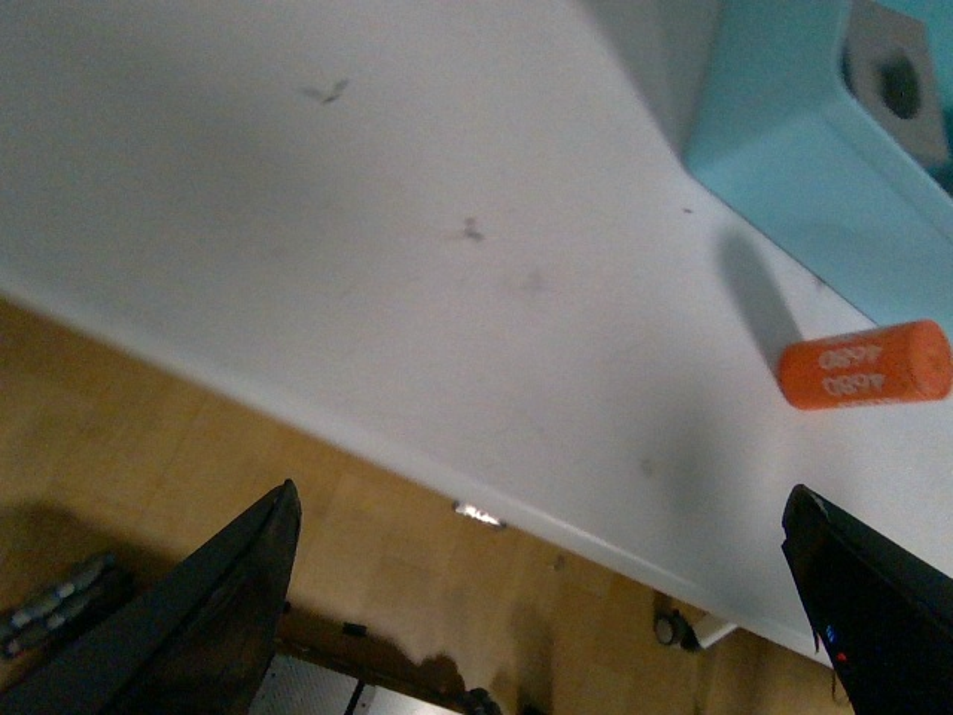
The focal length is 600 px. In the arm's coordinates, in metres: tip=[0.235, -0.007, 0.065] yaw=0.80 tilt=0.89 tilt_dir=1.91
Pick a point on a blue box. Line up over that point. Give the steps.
Blue box: at (785, 148)
Spot straight below the gripper: (167, 504)
Offset right in the picture ≈ 0.225 m
Offset up in the picture ≈ 0.190 m
Picture right, in the arm's axes = (cos(yaw), sin(yaw)) = (cos(0.80), sin(0.80)) = (0.697, 0.717)
Picture up, in the arm's axes = (-sin(yaw), cos(yaw)) = (-0.717, 0.697)
Move = offset right × picture right + offset up × picture up = 0.225 × (0.697, 0.717) + 0.190 × (-0.717, 0.697) = (0.021, 0.294) m
Target = tip + move = (0.235, -0.007) + (0.021, 0.294) = (0.256, 0.287) m
Distance to move = √(0.021² + 0.294²) = 0.295 m
Already lined up (within 0.02 m)? 0.295 ≥ 0.02, so no
